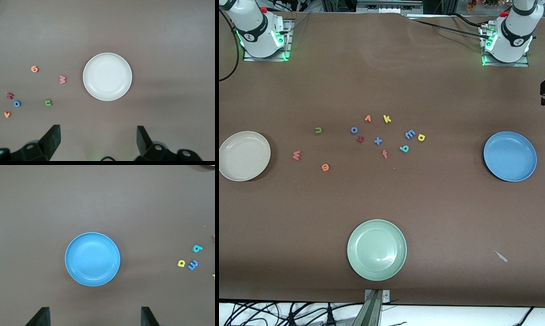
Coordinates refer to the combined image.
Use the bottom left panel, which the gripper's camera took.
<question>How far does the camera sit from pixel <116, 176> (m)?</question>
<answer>0.546 m</answer>
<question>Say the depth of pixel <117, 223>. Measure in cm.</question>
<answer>56.4 cm</answer>
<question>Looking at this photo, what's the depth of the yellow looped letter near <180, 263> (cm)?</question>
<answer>58.2 cm</answer>
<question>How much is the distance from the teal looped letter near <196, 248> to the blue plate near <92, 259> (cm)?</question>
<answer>38.9 cm</answer>
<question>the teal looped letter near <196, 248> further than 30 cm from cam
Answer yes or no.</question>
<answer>Yes</answer>
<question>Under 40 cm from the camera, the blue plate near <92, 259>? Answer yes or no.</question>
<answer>No</answer>
